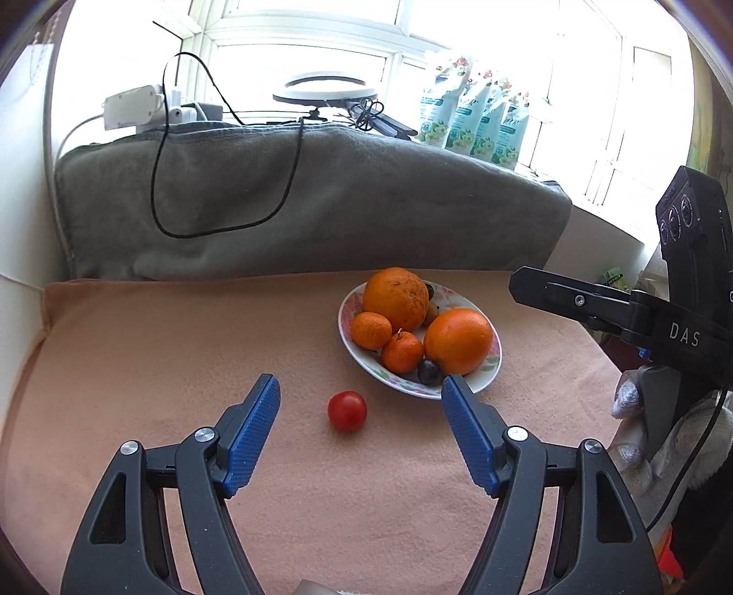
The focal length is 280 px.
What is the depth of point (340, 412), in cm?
20.7
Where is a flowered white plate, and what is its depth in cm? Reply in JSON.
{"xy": [446, 298], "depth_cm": 34.9}
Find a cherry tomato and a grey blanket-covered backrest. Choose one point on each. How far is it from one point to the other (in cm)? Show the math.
Cherry tomato: pixel (347, 408), depth ≈ 20.8 cm
Grey blanket-covered backrest: pixel (370, 201), depth ≈ 30.7 cm
Gap in the image plane ≈ 19.9 cm
Depth gap = 30.7 − 20.8 = 9.9 cm
Distance = √(gap in the image plane² + depth gap²) = √(19.9² + 9.9²) = 22.2 cm
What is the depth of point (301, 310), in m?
0.319
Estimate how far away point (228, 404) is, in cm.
21.1
